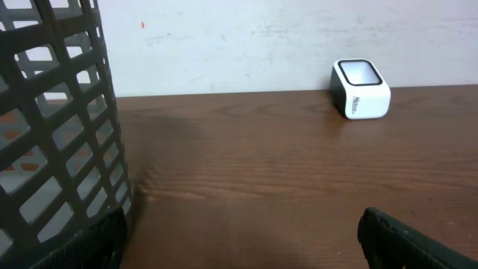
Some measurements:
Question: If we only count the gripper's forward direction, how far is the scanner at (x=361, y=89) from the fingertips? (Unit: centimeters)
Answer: Roughly 36.7 centimeters.

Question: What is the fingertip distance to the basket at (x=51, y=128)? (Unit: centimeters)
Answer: 12.2 centimeters from the fingertips.

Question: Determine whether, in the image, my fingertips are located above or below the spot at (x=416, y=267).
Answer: In the image, the fingertips are above the spot at (x=416, y=267).

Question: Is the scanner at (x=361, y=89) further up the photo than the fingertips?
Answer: Yes.

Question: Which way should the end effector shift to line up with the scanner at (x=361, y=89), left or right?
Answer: Right, I think.

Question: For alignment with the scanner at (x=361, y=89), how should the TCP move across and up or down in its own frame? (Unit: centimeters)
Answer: Shift 22.2 centimeters to the right and 4.8 centimeters down.

